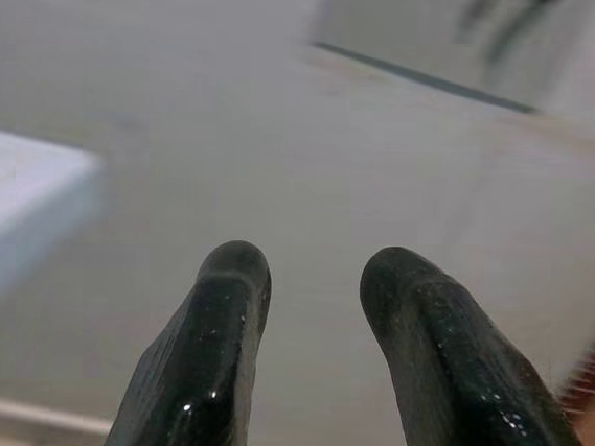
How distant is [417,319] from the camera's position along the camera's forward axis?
73 millimetres

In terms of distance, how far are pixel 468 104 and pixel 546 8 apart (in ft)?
0.410

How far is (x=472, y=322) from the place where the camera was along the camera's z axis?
0.223 feet

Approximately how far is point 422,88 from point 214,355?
529 millimetres

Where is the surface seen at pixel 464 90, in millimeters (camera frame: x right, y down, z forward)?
(205, -163, 528)

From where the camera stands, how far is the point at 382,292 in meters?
0.093

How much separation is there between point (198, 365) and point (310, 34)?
502 mm

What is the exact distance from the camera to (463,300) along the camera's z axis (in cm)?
7.3

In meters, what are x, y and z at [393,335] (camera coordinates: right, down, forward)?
(0.019, 0.022, 0.085)

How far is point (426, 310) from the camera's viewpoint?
0.237 feet

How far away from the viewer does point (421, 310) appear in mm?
73

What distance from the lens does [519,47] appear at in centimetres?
50.3

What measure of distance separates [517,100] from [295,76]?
276 mm

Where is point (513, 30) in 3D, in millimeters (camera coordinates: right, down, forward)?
(248, -221, 494)

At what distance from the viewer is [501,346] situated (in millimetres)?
65

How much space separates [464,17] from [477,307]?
508 mm

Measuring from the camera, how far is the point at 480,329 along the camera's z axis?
0.218ft
